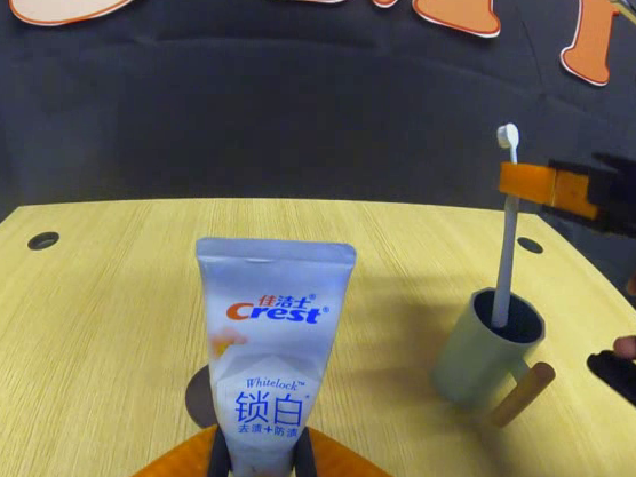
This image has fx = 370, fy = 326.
3D distance between the dark round coaster at [198, 398] and the wooden desktop at [68, 359] (metres) ... 0.159
proximity winner the black booth wall at [216, 119] vs the pale green cup at [478, 354] ... pale green cup
depth to the dark round coaster at [198, 398] (metres) ... 0.296
